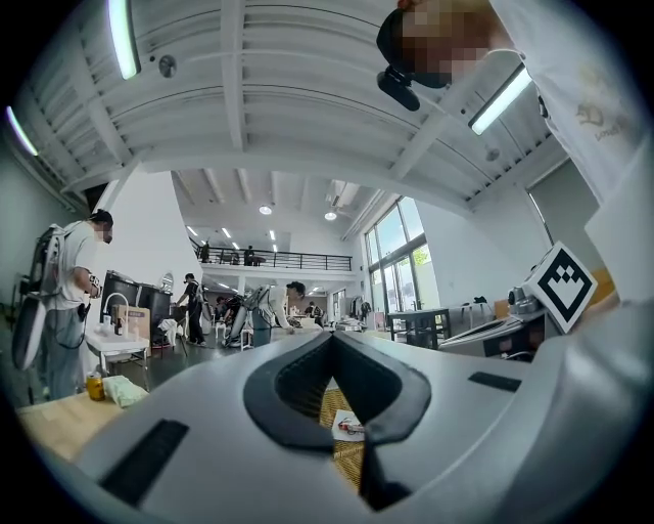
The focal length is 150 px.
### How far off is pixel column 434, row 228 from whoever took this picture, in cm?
Roughly 316 cm from the viewpoint.

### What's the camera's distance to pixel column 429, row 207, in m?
Close to 3.30 m.

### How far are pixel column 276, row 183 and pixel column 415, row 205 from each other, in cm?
My estimate is 466 cm.

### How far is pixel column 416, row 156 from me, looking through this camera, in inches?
Depth: 56 in.

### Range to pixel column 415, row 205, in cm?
Close to 410 cm.

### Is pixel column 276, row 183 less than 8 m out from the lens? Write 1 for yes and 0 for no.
1

